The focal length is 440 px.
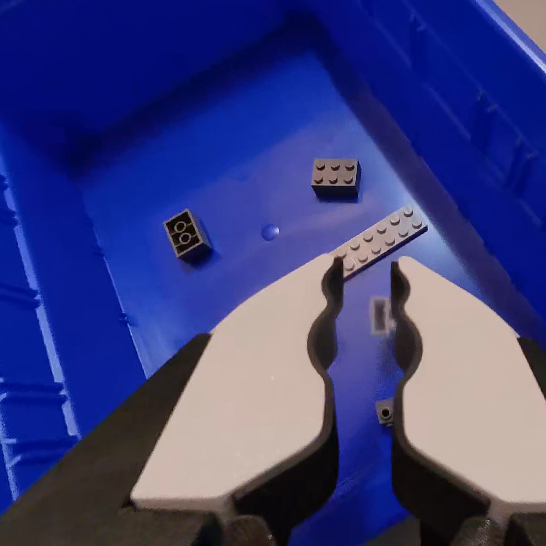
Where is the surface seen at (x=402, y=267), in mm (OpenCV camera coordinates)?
(35, -2, 114)

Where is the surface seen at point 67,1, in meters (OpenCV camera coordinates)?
(-0.099, -0.137, 0.259)

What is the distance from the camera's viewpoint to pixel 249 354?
9.1 centimetres

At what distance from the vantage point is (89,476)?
7.1cm

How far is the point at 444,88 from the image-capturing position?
173 millimetres

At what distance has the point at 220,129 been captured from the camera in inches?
11.30

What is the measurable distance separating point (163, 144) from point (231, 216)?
74 millimetres

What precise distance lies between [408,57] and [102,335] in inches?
7.66

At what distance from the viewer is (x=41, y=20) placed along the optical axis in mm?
263

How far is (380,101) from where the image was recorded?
0.250 metres

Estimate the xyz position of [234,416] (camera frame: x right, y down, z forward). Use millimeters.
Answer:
(-6, 25, 77)

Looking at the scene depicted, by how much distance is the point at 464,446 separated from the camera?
0.212 ft

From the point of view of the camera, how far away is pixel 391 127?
243 mm

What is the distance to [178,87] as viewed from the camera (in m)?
0.311
